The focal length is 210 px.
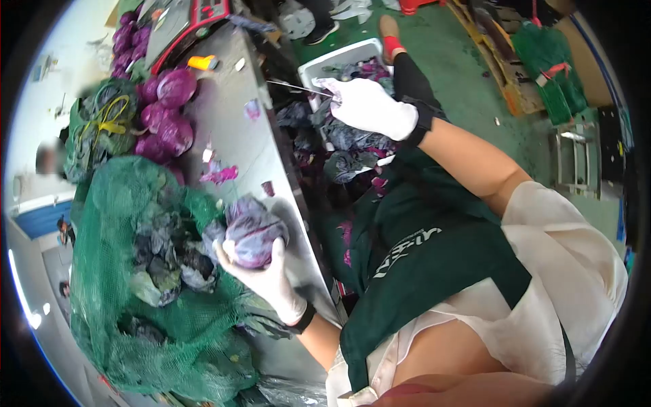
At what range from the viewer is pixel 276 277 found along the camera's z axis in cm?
31.1

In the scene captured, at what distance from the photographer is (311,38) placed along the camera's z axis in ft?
3.741

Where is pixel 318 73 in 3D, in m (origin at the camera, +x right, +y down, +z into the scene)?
(-0.020, -0.612, 0.879)

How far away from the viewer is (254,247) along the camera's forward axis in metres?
0.302

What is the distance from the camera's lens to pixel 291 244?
0.419 m

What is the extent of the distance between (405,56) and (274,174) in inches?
25.93

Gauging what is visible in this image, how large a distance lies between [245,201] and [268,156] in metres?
0.101

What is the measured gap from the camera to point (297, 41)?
1.157m

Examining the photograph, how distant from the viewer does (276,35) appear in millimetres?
689

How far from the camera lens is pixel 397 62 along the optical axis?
634 mm

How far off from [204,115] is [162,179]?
0.625 feet

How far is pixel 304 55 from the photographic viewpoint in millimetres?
1166

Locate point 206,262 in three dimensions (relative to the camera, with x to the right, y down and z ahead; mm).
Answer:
(-283, 153, 436)

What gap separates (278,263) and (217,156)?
11.45 inches

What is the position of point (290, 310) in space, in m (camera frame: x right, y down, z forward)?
(-0.055, 0.188, 0.315)

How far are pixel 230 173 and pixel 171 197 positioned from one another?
7.50 inches

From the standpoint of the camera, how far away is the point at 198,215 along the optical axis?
41.5cm

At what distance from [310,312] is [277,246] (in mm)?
142
